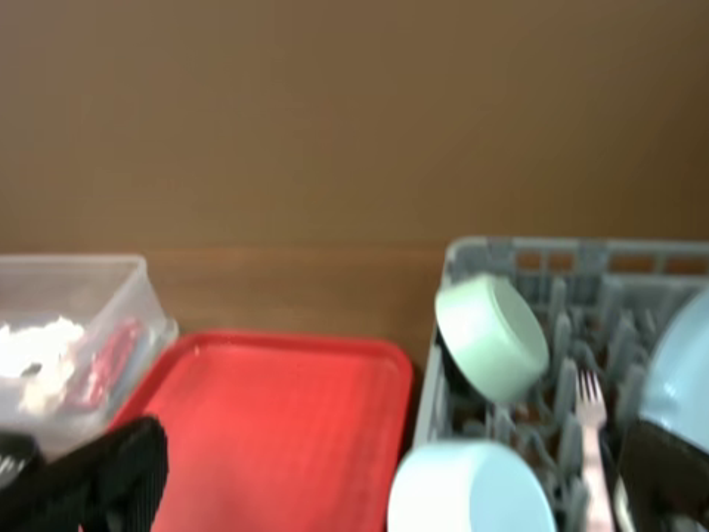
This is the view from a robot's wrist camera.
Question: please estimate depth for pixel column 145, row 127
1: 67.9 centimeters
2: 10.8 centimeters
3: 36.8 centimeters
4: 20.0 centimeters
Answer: 1

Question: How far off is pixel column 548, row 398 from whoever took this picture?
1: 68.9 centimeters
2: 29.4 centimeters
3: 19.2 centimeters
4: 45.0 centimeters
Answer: 4

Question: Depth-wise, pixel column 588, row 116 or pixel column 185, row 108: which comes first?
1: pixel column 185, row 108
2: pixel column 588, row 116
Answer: 2

